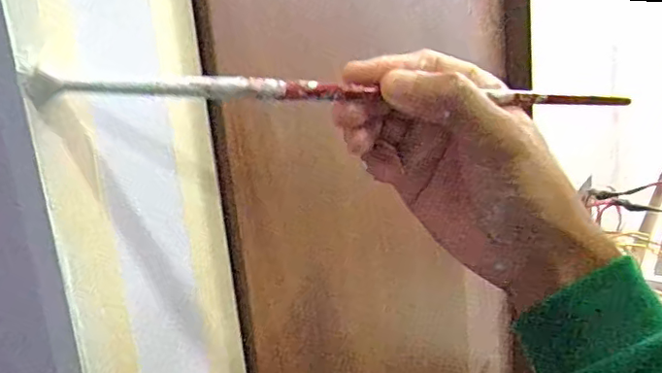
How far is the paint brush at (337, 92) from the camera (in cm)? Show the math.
Edges: (26, 92), (621, 96)
Real size parallel to the image plane ≈ 26.6 cm
Apparent size = √((621 - 26)² + (96 - 92)²) = 595 px
Focal length ≈ 560 px
Depth = focal length · real size / apparent size = 560 · 26.6 / 595 = 25.0 cm
